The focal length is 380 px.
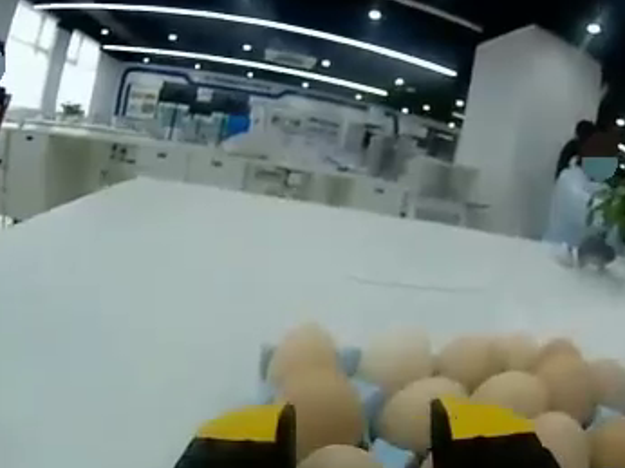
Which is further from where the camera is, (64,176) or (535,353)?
(64,176)

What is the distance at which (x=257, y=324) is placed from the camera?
1.021 ft

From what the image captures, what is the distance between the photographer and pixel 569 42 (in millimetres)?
2825

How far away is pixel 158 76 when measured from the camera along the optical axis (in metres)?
5.24

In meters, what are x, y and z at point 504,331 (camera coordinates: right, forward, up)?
(0.206, 0.368, -0.108)

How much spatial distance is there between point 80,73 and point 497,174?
6.11 m

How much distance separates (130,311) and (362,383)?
198 mm

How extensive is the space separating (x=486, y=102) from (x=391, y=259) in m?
3.59

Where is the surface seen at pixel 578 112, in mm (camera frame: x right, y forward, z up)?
(2592, 2954, 1195)

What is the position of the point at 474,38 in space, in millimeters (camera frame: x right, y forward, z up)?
(1967, 4014, 2447)

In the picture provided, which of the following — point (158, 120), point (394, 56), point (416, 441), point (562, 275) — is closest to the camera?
point (416, 441)

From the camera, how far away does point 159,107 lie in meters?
5.30

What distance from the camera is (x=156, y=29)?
4.91 meters

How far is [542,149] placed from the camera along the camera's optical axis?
296.8cm

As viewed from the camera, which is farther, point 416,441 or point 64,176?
point 64,176

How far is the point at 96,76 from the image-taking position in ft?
16.74

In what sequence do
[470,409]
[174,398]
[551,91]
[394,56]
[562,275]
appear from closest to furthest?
[470,409] → [174,398] → [562,275] → [551,91] → [394,56]

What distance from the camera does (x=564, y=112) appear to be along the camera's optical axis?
9.635ft

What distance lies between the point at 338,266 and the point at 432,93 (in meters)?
5.12

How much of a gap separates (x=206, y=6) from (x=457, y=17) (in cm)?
327.3

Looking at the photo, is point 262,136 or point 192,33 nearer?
point 262,136

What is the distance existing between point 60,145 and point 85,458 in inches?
121.82

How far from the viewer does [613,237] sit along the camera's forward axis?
813mm
